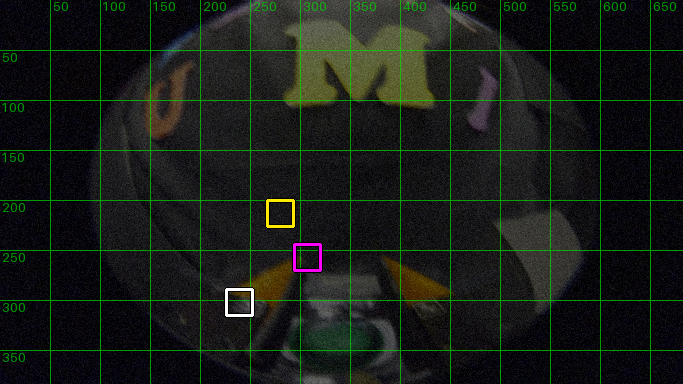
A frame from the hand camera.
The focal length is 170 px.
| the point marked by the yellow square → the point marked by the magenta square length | 29.0 cm. |
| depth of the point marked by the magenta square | 66.7 cm. |
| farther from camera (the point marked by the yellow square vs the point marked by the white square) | The point marked by the yellow square. |
